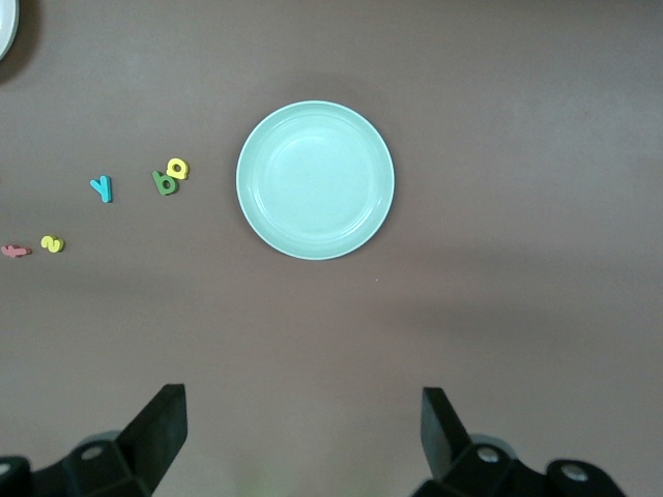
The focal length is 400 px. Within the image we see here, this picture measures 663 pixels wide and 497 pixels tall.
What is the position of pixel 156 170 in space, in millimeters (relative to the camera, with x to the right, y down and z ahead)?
(-234, -105, 526)

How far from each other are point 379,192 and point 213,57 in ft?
0.871

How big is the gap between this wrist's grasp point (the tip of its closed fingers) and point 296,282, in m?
0.399

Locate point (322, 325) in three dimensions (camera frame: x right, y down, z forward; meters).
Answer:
(-0.016, 0.108, 0.575)

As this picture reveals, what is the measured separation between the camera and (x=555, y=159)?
51.9 cm

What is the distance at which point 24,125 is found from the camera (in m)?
0.514

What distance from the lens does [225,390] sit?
60.2cm

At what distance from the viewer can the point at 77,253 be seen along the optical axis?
0.554m

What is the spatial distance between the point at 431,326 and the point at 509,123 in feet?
0.956

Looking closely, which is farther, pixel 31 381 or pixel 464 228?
pixel 31 381

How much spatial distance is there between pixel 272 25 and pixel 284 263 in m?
0.301

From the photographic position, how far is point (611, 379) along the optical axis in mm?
589

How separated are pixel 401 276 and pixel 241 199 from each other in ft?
0.782

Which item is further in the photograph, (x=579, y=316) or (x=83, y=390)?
(x=83, y=390)

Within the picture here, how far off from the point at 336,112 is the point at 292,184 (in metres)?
0.105

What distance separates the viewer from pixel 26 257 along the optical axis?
0.556m

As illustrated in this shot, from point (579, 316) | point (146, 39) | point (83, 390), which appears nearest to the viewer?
point (146, 39)

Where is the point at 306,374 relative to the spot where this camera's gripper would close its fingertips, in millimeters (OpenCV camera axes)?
(-31, 124, 430)

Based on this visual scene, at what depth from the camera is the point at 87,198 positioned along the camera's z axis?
0.536m

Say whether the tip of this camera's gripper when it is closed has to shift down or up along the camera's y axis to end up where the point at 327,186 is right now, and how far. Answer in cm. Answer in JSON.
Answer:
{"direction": "up", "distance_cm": 14.2}

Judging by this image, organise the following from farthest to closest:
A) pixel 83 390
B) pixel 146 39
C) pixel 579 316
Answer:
pixel 83 390
pixel 579 316
pixel 146 39

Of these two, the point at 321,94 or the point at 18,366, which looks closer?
the point at 321,94

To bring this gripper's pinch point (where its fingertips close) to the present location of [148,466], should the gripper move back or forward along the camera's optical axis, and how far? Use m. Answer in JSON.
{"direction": "back", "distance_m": 0.044}

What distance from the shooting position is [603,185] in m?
0.526

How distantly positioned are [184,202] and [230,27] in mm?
226

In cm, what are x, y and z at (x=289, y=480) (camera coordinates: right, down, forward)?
(-7.2, 37.1, 63.9)

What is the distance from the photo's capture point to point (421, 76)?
0.497 m
